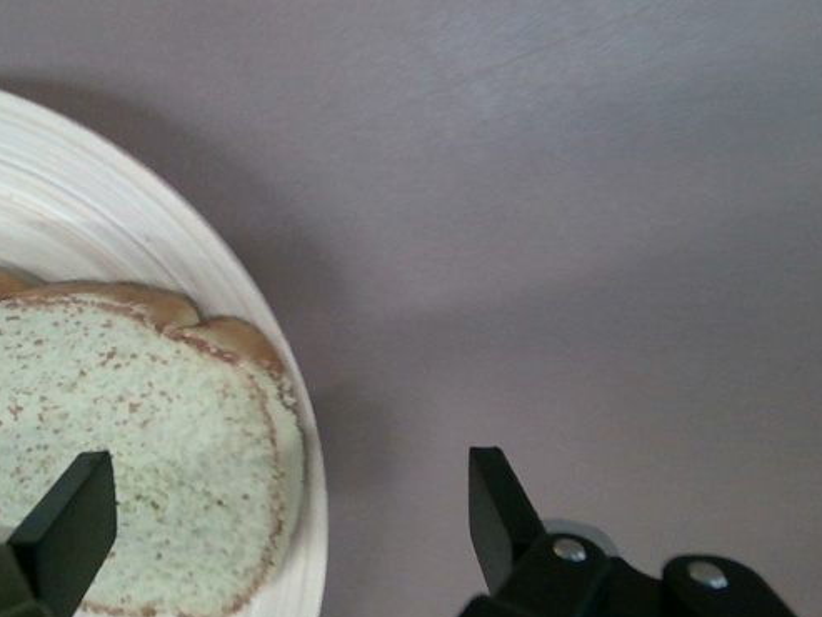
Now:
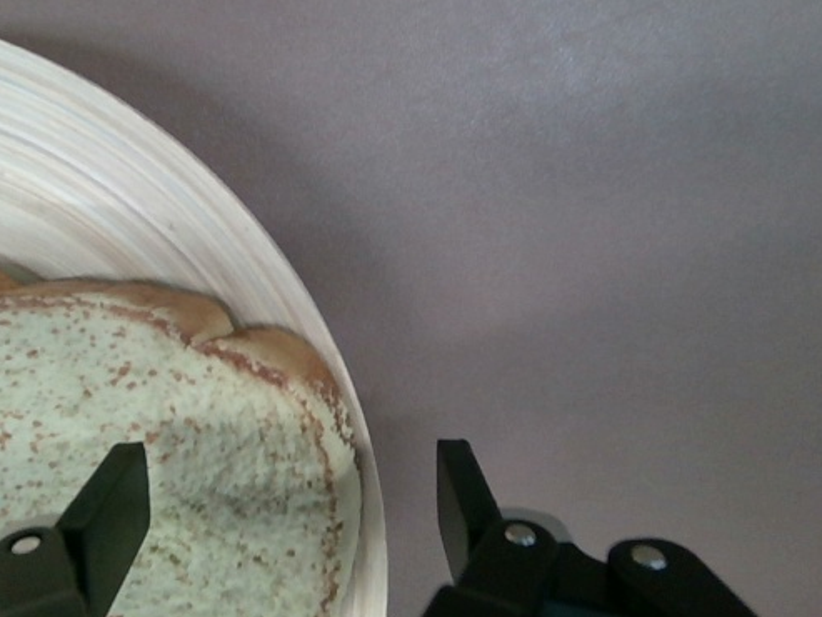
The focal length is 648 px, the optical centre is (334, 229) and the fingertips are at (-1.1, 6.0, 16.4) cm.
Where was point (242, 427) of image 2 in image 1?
[204, 397]
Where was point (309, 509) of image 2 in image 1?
[258, 461]
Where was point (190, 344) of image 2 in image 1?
[163, 332]
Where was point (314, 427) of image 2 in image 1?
[260, 396]
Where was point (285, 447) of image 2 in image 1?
[238, 412]
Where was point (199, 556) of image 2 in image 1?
[174, 501]
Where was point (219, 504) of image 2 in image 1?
[188, 459]
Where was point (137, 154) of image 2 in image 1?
[118, 182]
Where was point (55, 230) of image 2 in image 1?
[55, 243]
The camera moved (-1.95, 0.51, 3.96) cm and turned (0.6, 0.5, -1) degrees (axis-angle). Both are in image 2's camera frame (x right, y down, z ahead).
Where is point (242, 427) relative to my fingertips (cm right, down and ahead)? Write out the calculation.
Match in image 1: (204, 397)
Lens distortion: small
With the camera's turn undone = (204, 397) rotated by (-0.6, -0.5, 1) degrees = (195, 402)
Parallax in x = 195 - 242 = -47 px
Pixels from centre = 195 - 334 = -139 px
Depth = (focal length * move right - pixels from centre * move ahead) / parallax = (648 * (-1.95) - (-139) * 3.96) / (-47) = (-1263.6 - (-550.44)) / (-47) = -713.16 / (-47) = 15.2 cm
Right of the camera = (x - centre x) * depth / focal length = (242 - 334) * 15.2 / 648 = -2.2 cm
Down from the camera = (y - centre y) * depth / focal length = (427 - 229) * 15.2 / 648 = 4.6 cm
Offset = (right, down, depth) - fingertips = (-2.2, 4.6, 15.2) - (-1.1, 6.0, 16.4) = (-1.1, -1.4, -1.2) cm
If I closed now, would that point be between the fingertips? maybe
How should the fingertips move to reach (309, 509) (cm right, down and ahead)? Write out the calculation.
Match in image 1: (258, 461)
Lens distortion: small
With the camera's turn undone = (258, 461) rotated by (-0.6, -0.5, 1) degrees = (248, 468)
Parallax in x = 248 - 309 = -61 px
Pixels from centre = 248 - 334 = -86 px
Depth = (focal length * move right - pixels from centre * move ahead) / parallax = (648 * (-1.95) - (-86) * 3.96) / (-61) = (-1263.6 - (-340.56)) / (-61) = -923.04 / (-61) = 15.1 cm
Right of the camera = (x - centre x) * depth / focal length = (309 - 334) * 15.1 / 648 = -0.6 cm
Down from the camera = (y - centre y) * depth / focal length = (509 - 229) * 15.1 / 648 = 6.5 cm
Offset = (right, down, depth) - fingertips = (-0.6, 6.5, 15.1) - (-1.1, 6.0, 16.4) = (0.5, 0.5, -1.3) cm
If I closed now, would that point be between the fingertips? yes
